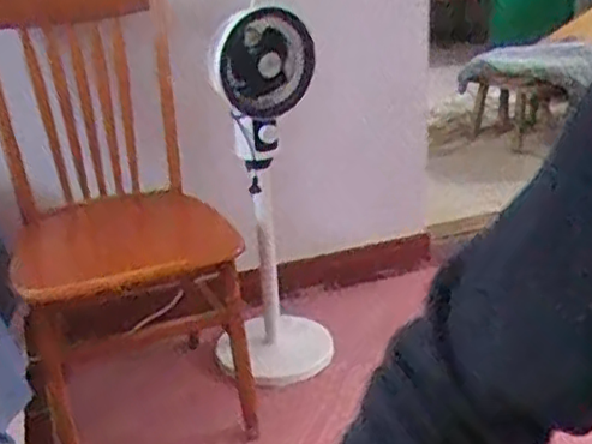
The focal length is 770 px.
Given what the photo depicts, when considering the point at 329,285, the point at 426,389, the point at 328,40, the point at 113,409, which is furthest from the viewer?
the point at 329,285

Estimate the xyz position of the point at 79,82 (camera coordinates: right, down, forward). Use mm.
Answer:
(-586, -380, 2071)

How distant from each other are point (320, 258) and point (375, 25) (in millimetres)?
634

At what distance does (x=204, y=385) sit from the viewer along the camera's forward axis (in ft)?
5.750

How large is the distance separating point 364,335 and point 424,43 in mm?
843

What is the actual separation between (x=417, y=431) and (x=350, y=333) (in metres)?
1.794

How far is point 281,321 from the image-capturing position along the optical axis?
1.967m

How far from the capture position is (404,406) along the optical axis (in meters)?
0.448

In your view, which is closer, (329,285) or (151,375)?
(151,375)

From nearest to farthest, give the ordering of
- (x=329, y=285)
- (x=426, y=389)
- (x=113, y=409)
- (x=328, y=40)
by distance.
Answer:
(x=426, y=389) → (x=113, y=409) → (x=328, y=40) → (x=329, y=285)

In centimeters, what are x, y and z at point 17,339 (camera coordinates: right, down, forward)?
(-61.4, 25.8, 168.3)

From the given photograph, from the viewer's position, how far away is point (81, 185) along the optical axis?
8.052 feet

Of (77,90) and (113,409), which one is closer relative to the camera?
(113,409)

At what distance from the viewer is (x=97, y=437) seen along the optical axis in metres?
1.667

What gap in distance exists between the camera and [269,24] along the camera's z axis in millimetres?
1562

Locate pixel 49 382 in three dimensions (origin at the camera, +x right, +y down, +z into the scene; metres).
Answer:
(-0.587, 0.382, 1.824)

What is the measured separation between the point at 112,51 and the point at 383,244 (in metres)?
0.955

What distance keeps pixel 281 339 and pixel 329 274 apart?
1.068 feet

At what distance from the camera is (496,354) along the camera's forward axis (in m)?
0.440

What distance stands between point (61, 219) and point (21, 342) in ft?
0.983

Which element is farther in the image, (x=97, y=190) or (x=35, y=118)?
(x=97, y=190)

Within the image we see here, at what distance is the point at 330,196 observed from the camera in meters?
2.136

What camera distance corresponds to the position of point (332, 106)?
6.577 feet
